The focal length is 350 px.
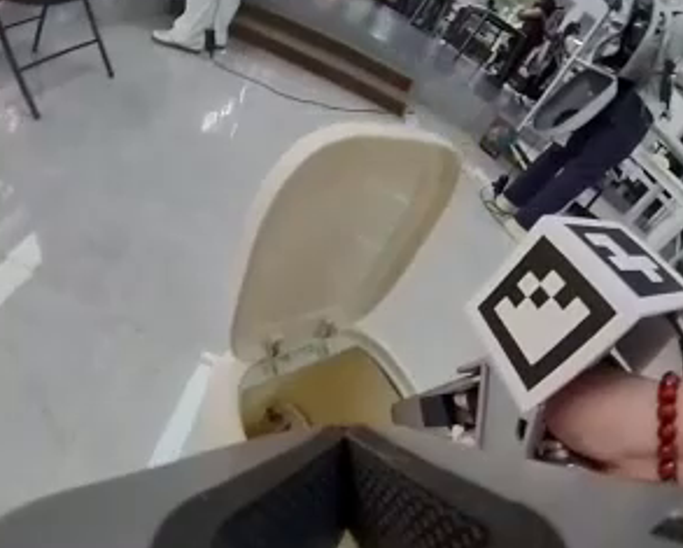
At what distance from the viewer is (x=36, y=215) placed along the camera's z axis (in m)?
0.67

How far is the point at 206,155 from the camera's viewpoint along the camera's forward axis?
1.08 metres

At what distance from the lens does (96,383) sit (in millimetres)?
552

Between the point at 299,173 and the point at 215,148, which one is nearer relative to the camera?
the point at 299,173

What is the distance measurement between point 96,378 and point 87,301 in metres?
0.17

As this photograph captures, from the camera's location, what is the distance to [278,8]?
6.886 feet

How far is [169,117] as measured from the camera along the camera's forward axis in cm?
112.2

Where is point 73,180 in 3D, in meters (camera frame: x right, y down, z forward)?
(-0.720, -0.245, 0.781)

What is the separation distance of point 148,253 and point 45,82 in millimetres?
906

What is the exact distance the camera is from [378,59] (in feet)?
7.30

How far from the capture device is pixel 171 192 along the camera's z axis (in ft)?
3.01

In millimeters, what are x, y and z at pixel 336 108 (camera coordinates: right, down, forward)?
(-20, -899, 1789)

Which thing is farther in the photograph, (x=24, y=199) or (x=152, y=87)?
(x=152, y=87)

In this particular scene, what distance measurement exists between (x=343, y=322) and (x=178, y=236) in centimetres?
63.7

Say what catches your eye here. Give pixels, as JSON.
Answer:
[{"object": "bin", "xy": [299, 383]}]

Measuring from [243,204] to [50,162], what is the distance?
58.1 cm

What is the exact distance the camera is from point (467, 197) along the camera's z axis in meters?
1.77

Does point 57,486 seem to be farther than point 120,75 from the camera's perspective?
No
